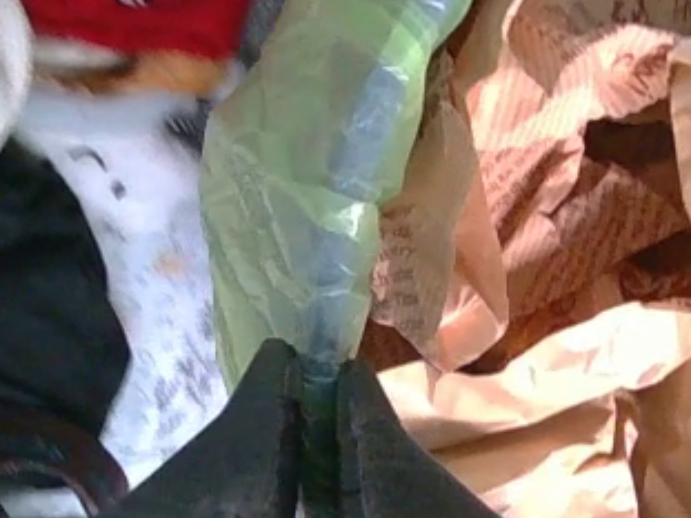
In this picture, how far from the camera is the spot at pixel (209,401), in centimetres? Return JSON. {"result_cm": 42}
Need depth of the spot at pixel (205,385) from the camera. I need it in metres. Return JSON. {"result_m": 0.42}
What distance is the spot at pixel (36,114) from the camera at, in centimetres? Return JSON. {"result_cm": 35}
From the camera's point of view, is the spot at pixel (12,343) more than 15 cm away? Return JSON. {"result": true}
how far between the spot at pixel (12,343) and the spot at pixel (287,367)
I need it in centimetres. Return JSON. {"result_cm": 25}
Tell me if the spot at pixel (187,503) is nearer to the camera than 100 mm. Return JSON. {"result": true}
